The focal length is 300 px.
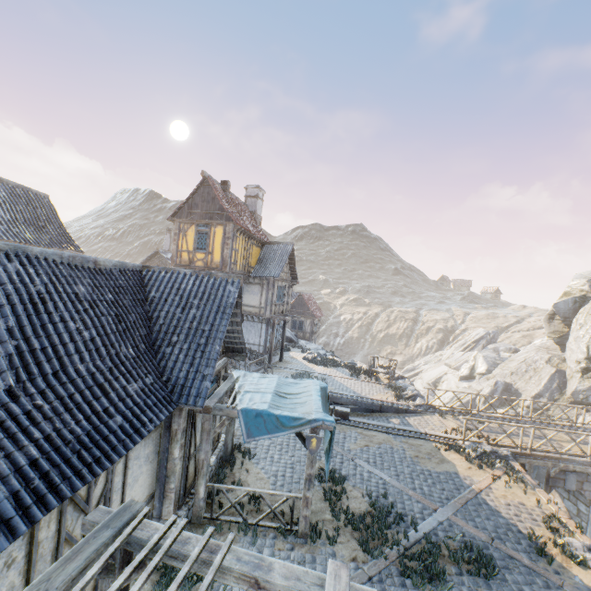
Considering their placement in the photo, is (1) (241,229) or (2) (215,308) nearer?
(2) (215,308)

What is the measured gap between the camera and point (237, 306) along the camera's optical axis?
9617mm

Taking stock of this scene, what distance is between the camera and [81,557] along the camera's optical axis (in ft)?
10.5

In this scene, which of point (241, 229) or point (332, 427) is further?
point (241, 229)

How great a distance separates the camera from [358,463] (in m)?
11.1

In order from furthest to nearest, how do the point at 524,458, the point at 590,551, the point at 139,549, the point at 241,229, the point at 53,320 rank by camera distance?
the point at 241,229 → the point at 524,458 → the point at 590,551 → the point at 53,320 → the point at 139,549

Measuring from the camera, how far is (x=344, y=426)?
46.7 feet

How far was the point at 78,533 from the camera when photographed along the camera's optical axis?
4570 millimetres

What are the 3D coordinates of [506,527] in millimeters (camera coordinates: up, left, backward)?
(-6797, -6176, -8648)

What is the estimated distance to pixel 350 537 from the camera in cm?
766

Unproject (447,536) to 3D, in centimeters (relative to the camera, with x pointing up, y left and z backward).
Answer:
(-649, -408, -794)

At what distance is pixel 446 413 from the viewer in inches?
668

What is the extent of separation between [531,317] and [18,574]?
86.8 meters

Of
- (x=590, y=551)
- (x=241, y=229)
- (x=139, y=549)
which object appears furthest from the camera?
(x=241, y=229)

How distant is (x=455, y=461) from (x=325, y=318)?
62.4 meters

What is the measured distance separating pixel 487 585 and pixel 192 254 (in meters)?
19.0

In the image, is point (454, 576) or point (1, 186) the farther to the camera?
point (1, 186)

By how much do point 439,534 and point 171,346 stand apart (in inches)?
348

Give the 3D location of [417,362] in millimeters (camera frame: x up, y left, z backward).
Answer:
(-12652, -23123, -55844)

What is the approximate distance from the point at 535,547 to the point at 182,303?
11572 mm

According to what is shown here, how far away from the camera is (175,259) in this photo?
63.5ft

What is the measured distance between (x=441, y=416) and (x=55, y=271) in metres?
18.2

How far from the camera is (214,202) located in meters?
18.9
